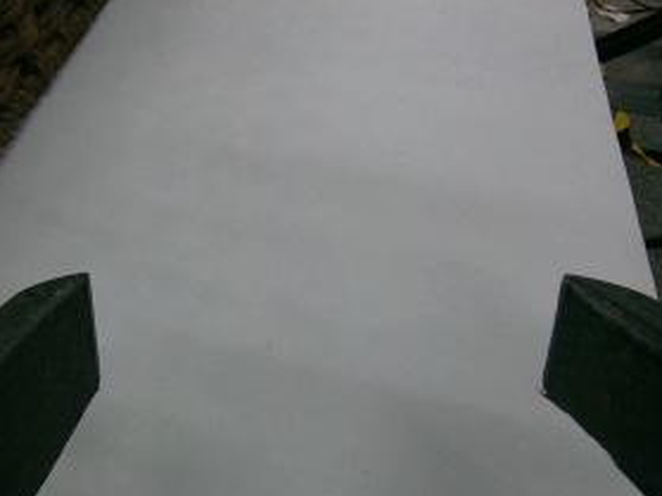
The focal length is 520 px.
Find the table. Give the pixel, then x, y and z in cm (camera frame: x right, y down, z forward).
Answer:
[342,214], at (0.3, -1.0, 15.4)

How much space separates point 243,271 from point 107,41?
4.52 inches

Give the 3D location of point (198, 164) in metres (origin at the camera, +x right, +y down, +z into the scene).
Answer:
(-0.042, -0.026, 0.159)

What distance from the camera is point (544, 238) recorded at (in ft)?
0.521

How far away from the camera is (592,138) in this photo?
18.6 centimetres

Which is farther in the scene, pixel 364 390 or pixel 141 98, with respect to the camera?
pixel 141 98

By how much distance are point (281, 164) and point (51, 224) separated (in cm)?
7.1

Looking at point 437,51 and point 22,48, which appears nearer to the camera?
point 22,48

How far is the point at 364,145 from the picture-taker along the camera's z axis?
0.563 ft

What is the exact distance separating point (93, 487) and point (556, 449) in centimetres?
10.4

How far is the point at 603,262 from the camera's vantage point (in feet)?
0.513

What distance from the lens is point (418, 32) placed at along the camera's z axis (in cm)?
21.2

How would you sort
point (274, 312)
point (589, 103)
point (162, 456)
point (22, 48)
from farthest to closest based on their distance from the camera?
point (589, 103) > point (22, 48) > point (274, 312) > point (162, 456)

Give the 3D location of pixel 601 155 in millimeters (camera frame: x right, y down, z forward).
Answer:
(89, -31, 182)

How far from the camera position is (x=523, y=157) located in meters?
0.177

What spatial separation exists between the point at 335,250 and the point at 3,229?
0.310 feet

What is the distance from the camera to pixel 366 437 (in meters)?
0.119

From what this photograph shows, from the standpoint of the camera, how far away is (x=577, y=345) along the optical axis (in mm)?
86
